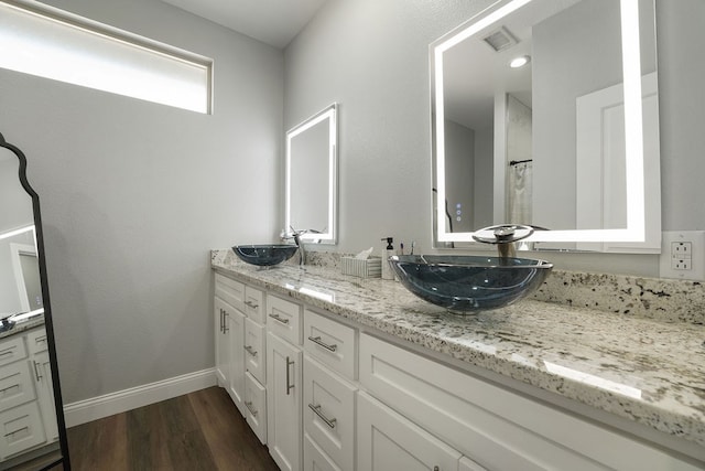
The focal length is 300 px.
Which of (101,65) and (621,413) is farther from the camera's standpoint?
(101,65)

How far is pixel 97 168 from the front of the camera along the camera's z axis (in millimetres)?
1854

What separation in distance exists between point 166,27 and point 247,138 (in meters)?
0.87

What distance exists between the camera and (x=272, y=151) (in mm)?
2553

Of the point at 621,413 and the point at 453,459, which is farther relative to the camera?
the point at 453,459

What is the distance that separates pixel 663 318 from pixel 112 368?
8.67 feet

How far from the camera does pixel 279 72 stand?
262 cm

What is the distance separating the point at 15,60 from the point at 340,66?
1877 mm

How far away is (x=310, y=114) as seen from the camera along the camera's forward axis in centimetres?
227

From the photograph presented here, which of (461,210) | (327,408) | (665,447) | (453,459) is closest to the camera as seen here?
(665,447)

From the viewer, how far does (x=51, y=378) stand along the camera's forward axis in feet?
4.82

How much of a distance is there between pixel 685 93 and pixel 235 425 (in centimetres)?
234

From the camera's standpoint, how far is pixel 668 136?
0.80m

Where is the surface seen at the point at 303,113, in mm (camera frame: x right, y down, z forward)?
(-386, -962, 2350)

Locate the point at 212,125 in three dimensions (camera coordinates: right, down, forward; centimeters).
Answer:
(-106, -83, 226)

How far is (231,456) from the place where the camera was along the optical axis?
1498 mm

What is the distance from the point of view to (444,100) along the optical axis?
1.35 metres

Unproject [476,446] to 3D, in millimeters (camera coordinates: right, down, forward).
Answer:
(234, 398, 565)

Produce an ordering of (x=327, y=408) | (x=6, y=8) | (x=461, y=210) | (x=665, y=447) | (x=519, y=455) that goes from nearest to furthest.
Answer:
(x=665, y=447) → (x=519, y=455) → (x=327, y=408) → (x=461, y=210) → (x=6, y=8)

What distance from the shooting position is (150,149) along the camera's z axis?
202 centimetres

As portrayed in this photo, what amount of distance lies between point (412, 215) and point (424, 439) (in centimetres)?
100

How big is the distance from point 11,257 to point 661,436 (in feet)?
7.49

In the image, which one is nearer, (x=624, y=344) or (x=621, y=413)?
(x=621, y=413)
